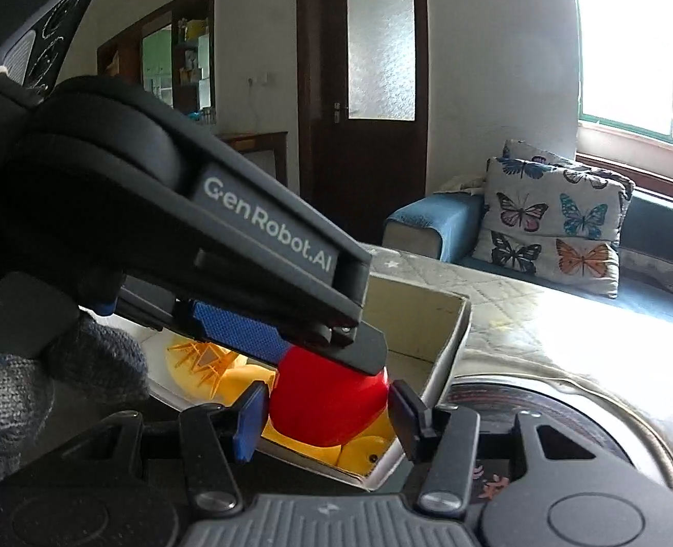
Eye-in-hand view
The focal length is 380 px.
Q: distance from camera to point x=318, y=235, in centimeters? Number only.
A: 8.6
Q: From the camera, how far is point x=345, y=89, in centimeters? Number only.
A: 238.2
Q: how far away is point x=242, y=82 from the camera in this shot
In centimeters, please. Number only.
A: 248.0
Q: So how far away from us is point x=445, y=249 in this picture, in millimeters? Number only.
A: 1225
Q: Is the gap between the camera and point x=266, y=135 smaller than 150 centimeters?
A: Nope.
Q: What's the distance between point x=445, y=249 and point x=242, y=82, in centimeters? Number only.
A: 208.7
